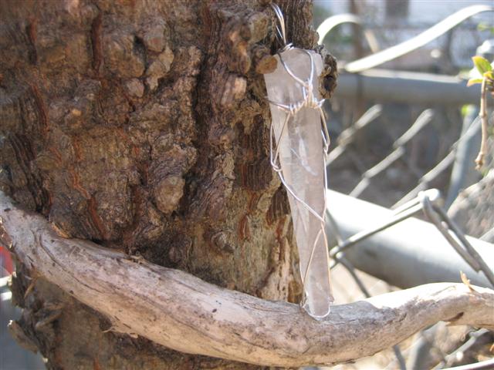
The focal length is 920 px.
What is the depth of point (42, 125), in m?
0.250
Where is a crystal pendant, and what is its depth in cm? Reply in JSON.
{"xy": [303, 166], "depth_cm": 24.9}
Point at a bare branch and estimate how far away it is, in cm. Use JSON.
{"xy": [483, 125], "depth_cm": 32.3}
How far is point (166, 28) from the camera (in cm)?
23.6
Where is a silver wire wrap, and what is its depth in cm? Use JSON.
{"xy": [275, 142], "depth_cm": 25.0}
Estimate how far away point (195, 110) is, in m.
0.242
